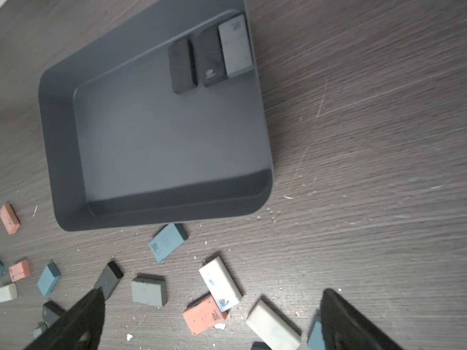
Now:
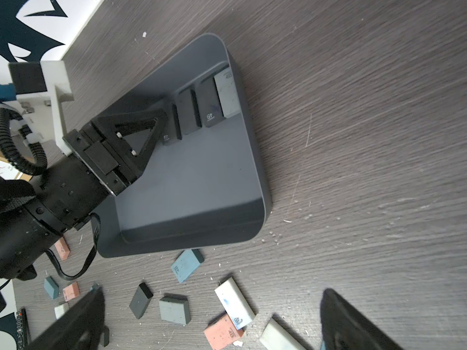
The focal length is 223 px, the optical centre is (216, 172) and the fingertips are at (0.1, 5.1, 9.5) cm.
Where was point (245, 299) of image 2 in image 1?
[233, 279]
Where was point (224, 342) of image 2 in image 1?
[206, 325]
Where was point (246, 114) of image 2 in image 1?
[258, 73]
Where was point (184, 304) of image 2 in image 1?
[161, 285]
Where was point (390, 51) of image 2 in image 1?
[421, 17]
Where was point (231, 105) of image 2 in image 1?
[237, 61]
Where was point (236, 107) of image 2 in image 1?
[246, 64]
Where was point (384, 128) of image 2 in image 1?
[404, 102]
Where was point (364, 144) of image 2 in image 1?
[382, 118]
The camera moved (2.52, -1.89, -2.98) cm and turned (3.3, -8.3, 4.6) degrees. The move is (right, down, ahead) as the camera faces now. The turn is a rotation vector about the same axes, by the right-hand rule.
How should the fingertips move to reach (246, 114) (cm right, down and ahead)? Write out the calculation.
In image 1: (258, 73)
Lens distortion: small
With the camera's turn undone = (258, 73) rotated by (-3.3, 8.3, -4.6) degrees = (283, 80)
Parallax in x = 283 − 246 = 37 px
Pixels from centre = 283 − 216 = 67 px
Depth = (focal length × move right − pixels from centre × move ahead) / parallax = (223 × 2.52 − 67 × (-2.98)) / 37 = (561.96 − (-199.66)) / 37 = 761.62 / 37 = 20.6 cm
Right of the camera ≈ 2.8 cm
Down from the camera ≈ -5.0 cm
From the fingertips = (right, down, depth) − fingertips = (2.8, -5.0, 20.6) − (0.1, 5.1, 9.5) = (2.7, -10.1, 11.1) cm
Would closing now pinch that exact spot? no
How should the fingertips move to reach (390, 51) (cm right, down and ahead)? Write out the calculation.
In image 1: (421, 17)
Lens distortion: small
With the camera's turn undone = (421, 17) rotated by (-3.3, 8.3, -4.6) degrees = (464, -5)
Parallax in x = 464 − 390 = 74 px
Pixels from centre = 464 − 216 = 248 px
Depth = (focal length × move right − pixels from centre × move ahead) / parallax = (223 × 2.52 − 248 × (-2.98)) / 74 = (561.96 − (-739.04)) / 74 = 1301 / 74 = 17.6 cm
Right of the camera ≈ 13.8 cm
Down from the camera ≈ -9.0 cm
From the fingertips = (right, down, depth) − fingertips = (13.8, -9.0, 17.6) − (0.1, 5.1, 9.5) = (13.7, -14.1, 8.1) cm
Would closing now pinch that exact spot? no
